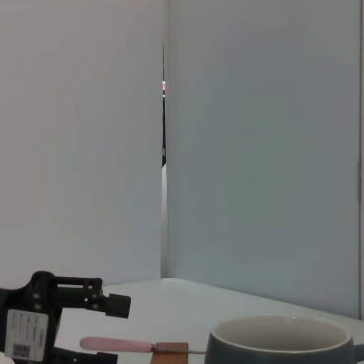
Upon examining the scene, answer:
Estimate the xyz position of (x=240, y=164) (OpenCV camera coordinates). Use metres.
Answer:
(0.094, -0.028, 0.867)

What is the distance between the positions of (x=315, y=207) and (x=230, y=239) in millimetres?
183

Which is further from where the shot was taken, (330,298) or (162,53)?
(162,53)

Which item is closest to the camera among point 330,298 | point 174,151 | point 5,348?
point 5,348

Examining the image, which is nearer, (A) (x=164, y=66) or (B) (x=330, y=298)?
(B) (x=330, y=298)

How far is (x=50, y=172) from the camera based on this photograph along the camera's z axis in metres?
0.873

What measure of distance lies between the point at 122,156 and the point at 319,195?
0.364m

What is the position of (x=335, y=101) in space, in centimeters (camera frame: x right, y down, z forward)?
(20.8, -10.9, 72.7)

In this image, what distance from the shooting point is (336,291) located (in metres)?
0.723

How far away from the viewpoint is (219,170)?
905 mm

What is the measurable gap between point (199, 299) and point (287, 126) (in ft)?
0.950

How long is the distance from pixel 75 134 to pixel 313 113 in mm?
384

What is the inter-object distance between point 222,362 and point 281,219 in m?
0.540

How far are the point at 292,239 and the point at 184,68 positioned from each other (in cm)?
38.2

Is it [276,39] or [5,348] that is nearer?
[5,348]

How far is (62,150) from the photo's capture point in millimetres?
885

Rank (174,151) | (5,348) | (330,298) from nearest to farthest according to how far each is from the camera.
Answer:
1. (5,348)
2. (330,298)
3. (174,151)

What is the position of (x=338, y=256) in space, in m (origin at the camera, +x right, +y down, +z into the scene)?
(0.212, 0.102, 0.721)

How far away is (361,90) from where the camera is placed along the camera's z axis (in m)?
0.696

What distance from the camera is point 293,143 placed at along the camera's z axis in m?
0.783

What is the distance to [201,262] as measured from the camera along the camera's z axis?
94.1 cm

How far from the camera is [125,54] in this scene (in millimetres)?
954

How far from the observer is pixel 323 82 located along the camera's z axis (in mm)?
744
